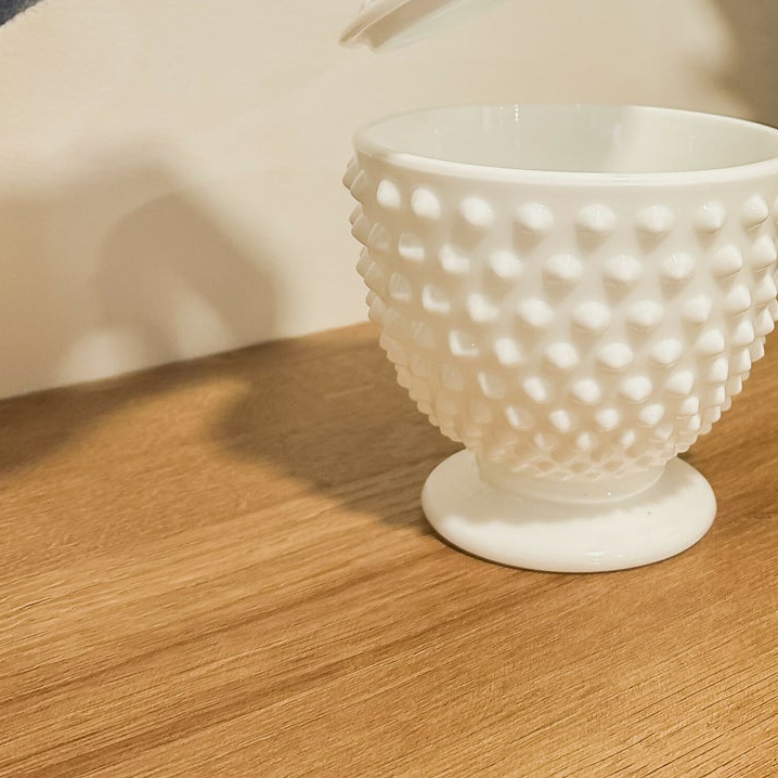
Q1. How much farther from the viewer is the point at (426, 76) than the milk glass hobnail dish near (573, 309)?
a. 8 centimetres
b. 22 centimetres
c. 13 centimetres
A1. b. 22 centimetres

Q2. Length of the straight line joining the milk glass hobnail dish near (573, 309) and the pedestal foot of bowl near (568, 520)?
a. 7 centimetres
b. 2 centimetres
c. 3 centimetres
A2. a. 7 centimetres

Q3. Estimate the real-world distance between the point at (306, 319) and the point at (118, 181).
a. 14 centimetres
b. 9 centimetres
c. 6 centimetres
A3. b. 9 centimetres

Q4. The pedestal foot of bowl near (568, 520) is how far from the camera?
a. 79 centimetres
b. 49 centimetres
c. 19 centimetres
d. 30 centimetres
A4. b. 49 centimetres

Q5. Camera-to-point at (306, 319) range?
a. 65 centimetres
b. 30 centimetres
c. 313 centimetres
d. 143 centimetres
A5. a. 65 centimetres

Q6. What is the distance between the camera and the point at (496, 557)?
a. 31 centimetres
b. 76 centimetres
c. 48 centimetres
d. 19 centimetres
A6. c. 48 centimetres

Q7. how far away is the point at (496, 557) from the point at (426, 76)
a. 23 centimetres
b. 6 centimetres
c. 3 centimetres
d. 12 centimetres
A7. a. 23 centimetres

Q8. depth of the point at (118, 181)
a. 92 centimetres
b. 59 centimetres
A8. b. 59 centimetres

